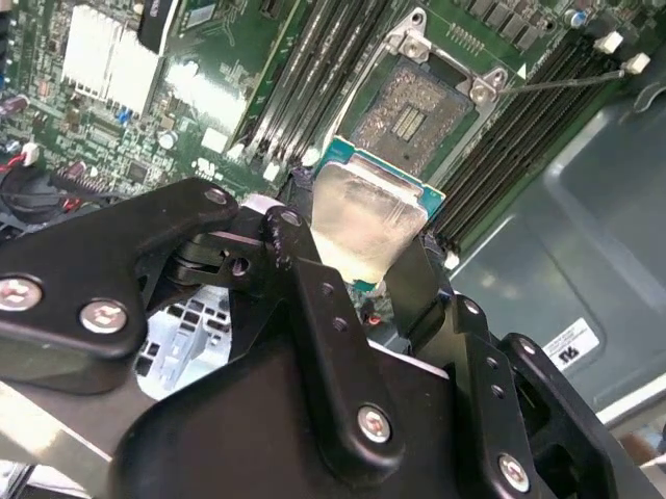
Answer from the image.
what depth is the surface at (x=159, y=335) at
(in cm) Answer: 29.4
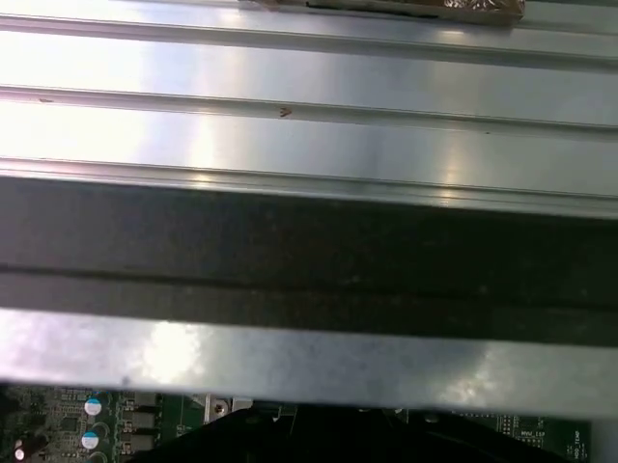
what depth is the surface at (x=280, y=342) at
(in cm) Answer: 8.8
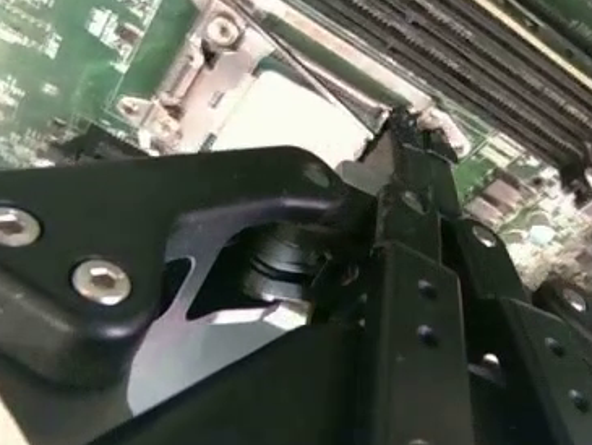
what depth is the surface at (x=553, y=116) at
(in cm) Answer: 18.6
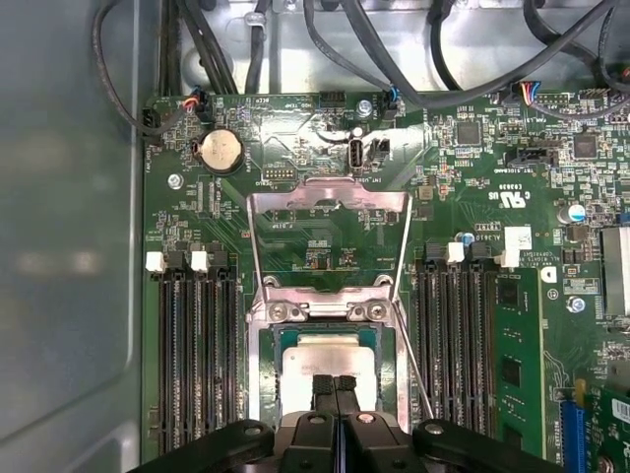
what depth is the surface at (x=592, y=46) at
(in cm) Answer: 19.3
